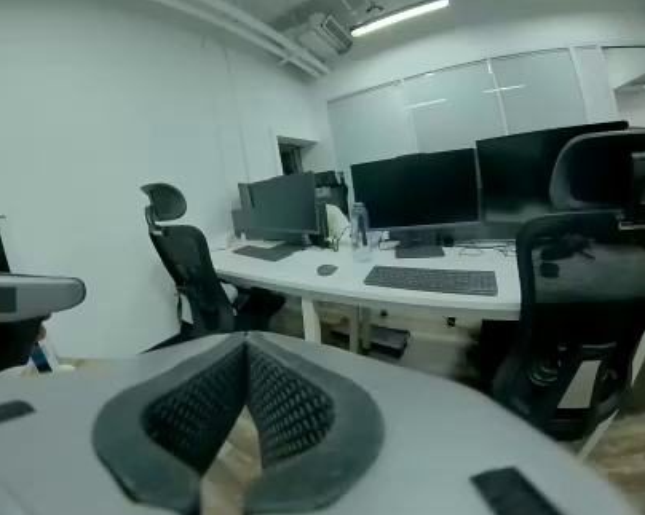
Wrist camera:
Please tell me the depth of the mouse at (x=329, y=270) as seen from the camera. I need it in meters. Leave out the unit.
1.02
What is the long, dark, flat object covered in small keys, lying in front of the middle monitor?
It is a computer keyboard.
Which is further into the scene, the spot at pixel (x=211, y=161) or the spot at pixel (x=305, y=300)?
spot at pixel (x=211, y=161)
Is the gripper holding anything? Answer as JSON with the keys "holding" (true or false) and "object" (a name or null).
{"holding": false, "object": null}
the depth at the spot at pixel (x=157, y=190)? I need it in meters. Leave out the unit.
0.85
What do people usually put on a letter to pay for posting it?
A postage stamp
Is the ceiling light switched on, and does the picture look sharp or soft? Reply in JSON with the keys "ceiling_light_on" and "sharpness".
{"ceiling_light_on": true, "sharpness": "soft"}
